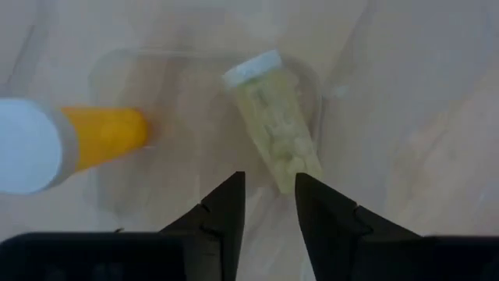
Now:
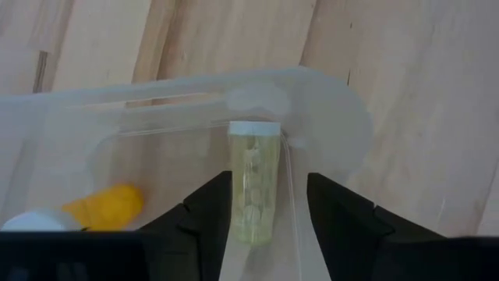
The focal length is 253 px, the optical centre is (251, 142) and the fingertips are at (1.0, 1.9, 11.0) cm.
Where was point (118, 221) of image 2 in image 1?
[117, 144]
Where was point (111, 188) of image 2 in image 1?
[117, 108]
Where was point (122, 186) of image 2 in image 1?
[129, 109]
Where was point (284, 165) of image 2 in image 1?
[315, 119]
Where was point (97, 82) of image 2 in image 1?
out of view
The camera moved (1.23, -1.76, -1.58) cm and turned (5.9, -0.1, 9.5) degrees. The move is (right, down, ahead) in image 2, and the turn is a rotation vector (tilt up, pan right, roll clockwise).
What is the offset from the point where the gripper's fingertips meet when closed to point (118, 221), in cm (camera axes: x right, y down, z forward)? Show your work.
In image 1: (117, 144)
Lens distortion: small
Without the rotation = (117, 144) rotated by (-5.9, 0.1, -9.5) degrees = (120, 192)
Shift in y = 192 - 221 = -29 px
Pixels from centre = 192 - 142 = 50 px
Depth = (focal length * move down - pixels from centre * move ahead) / shift = (253 * (-1.76) - 50 * (-1.58)) / (-29) = (-445.28 - (-79)) / (-29) = -366.28 / (-29) = 12.6 cm
Right of the camera = (x - centre x) * depth / focal length = (118 - 251) * 12.6 / 253 = -6.6 cm
Down from the camera = (y - centre y) * depth / focal length = (221 - 142) * 12.6 / 253 = 3.9 cm
From the fingertips = (right, down, depth) - fingertips = (-6.6, 3.9, 12.6) - (1.0, 1.9, 11.0) = (-7.6, 2.0, 1.6) cm
Would closing now pinch that exact spot? no
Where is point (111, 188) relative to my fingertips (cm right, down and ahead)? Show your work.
In image 1: (117, 108)
Lens distortion: small
Without the rotation = (117, 108) rotated by (-5.9, 0.1, -9.5) degrees = (116, 157)
Shift in y = 157 - 188 = -31 px
Pixels from centre = 157 - 142 = 15 px
Depth = (focal length * move down - pixels from centre * move ahead) / shift = (253 * (-1.76) - 15 * (-1.58)) / (-31) = (-445.28 - (-23.7)) / (-31) = -421.58 / (-31) = 13.6 cm
Right of the camera = (x - centre x) * depth / focal length = (111 - 251) * 13.6 / 253 = -7.5 cm
Down from the camera = (y - centre y) * depth / focal length = (188 - 142) * 13.6 / 253 = 2.5 cm
From the fingertips = (right, down, depth) - fingertips = (-7.5, 2.5, 13.6) - (1.0, 1.9, 11.0) = (-8.5, 0.6, 2.6) cm
Would closing now pinch that exact spot? no
